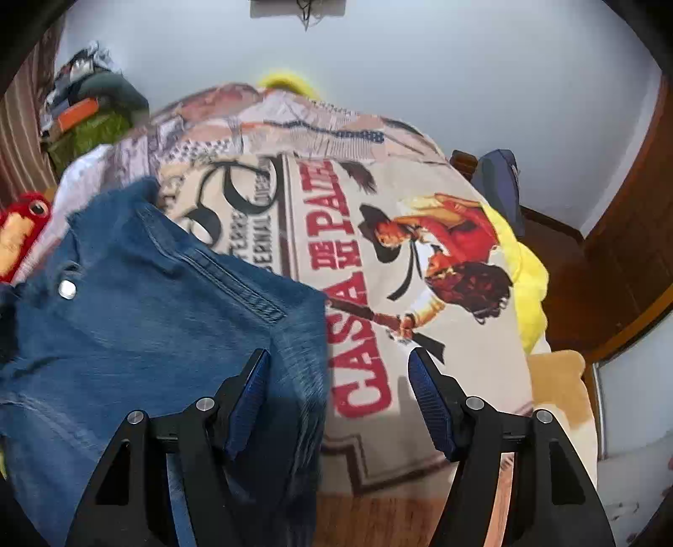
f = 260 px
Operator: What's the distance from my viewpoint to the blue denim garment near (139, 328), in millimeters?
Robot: I'd say 125 mm.
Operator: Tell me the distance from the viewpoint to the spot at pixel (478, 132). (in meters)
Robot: Somewhere near 1.007 m.
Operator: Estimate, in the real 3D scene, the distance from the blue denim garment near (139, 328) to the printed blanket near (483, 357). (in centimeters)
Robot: Straight line: 24.5 cm.
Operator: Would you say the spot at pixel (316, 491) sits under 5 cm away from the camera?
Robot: No.
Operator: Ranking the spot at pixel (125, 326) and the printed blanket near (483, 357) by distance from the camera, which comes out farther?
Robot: The printed blanket near (483, 357) is further away.
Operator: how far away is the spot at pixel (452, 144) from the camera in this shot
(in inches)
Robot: Approximately 43.2 in.
